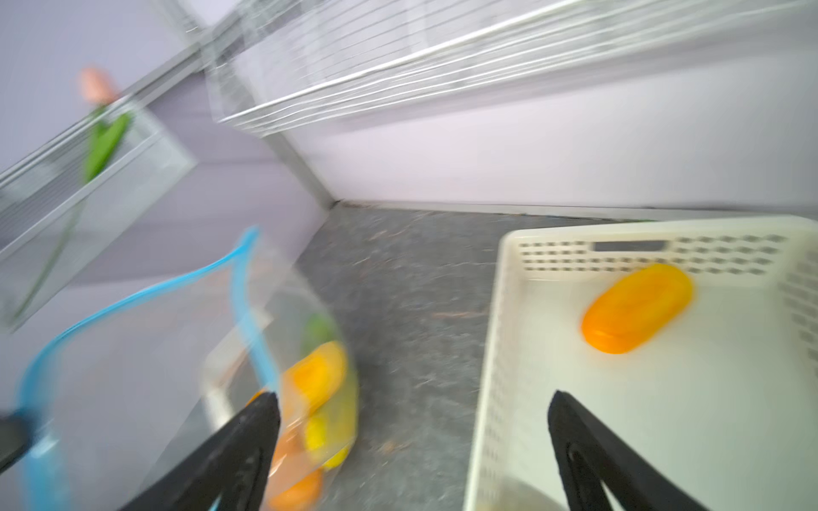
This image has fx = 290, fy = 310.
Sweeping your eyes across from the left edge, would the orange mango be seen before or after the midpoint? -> After.
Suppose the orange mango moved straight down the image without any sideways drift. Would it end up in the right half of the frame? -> Yes.
